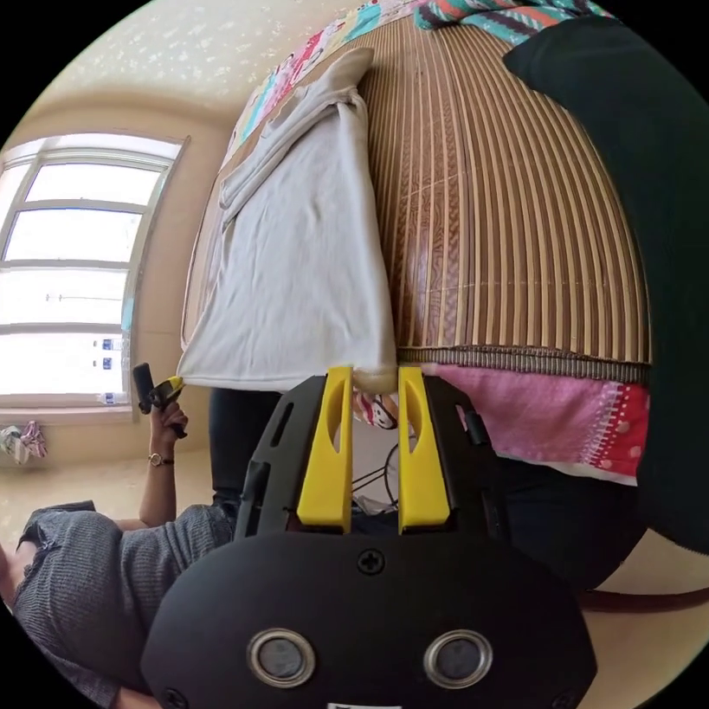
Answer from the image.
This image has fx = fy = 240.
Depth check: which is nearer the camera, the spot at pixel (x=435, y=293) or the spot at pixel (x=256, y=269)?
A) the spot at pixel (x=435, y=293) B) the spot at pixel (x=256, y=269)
A
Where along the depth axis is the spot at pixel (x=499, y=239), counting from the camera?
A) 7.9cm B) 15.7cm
B
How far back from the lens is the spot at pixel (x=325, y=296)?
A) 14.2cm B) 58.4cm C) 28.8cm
C
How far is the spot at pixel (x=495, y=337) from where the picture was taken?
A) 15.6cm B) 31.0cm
A
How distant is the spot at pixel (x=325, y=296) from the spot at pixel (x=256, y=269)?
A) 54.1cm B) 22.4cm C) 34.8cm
B
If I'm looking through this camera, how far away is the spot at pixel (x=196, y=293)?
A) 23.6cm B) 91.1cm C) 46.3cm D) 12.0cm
B
